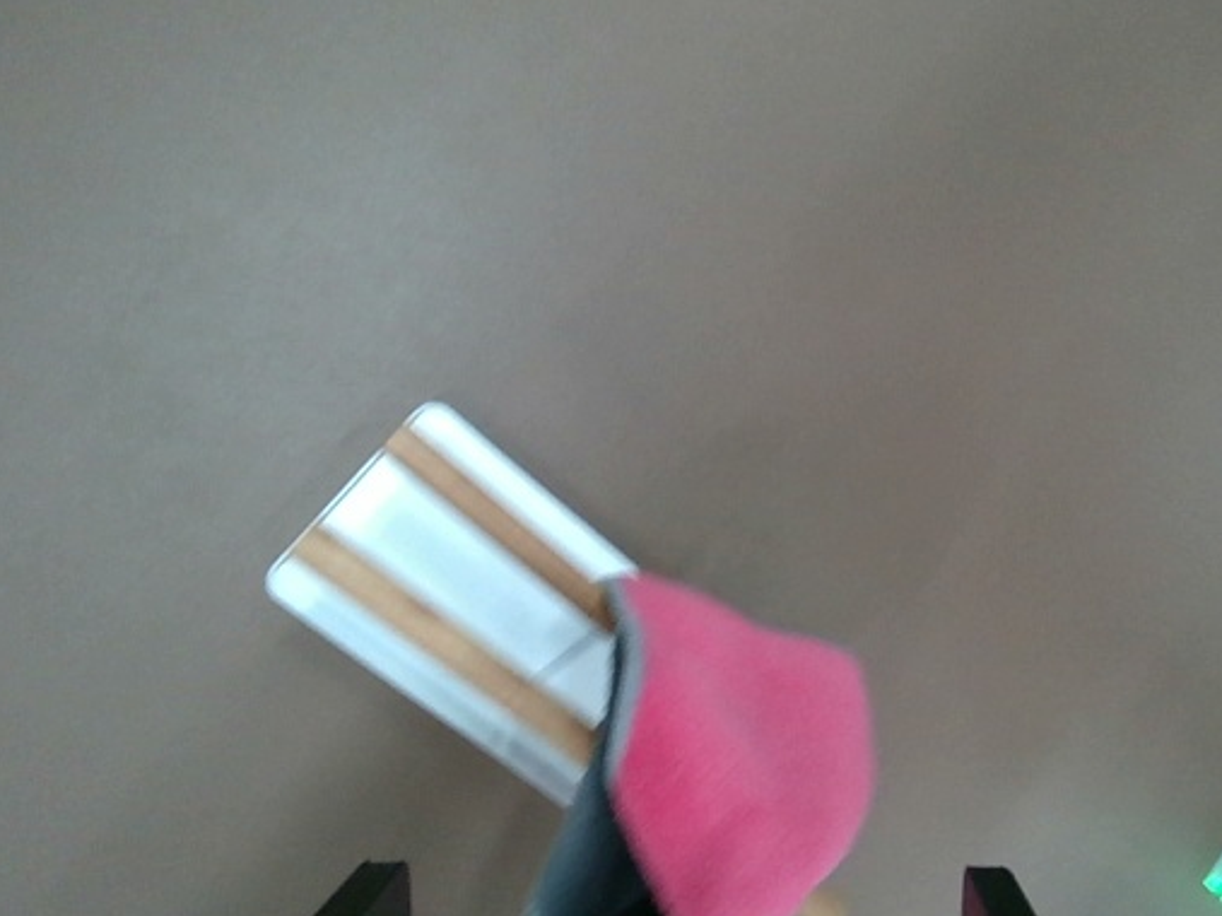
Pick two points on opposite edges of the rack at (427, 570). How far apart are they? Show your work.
Real size: about 10.8 cm
Edges: (411, 697), (554, 494)
Size in pixels = sqrt((554 - 411)^2 + (697 - 494)^2) = 248 px
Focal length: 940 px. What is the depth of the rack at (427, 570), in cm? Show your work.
Depth = focal length * real size / size in pixels = 940 * 10.8 / 248 = 40.9 cm
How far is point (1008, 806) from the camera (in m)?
0.533
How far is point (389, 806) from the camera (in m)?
0.404
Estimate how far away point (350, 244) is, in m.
0.393
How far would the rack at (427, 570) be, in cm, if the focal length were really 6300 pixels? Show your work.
Depth = focal length * real size / size in pixels = 6300 * 10.8 / 248 = 274.4 cm
